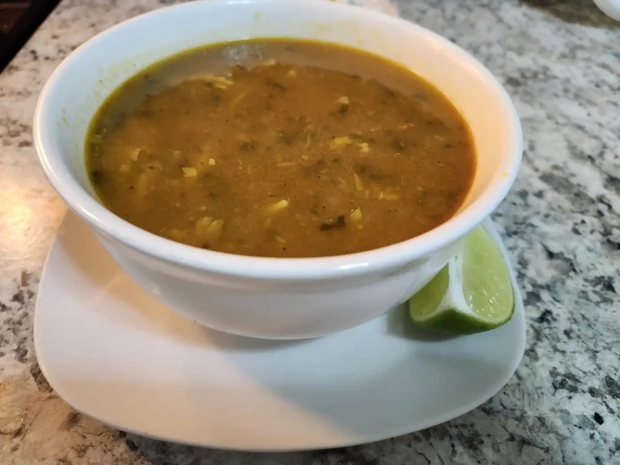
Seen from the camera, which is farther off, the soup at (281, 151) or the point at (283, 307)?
The soup at (281, 151) sits farther back.
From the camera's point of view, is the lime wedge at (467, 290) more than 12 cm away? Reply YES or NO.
YES
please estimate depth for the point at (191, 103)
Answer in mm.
It's roughly 277 mm from the lens.
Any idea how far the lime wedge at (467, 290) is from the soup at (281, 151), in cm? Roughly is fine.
~7 cm
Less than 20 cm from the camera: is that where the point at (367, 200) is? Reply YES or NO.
NO
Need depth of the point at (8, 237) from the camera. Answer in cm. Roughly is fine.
Its depth is about 29 cm.
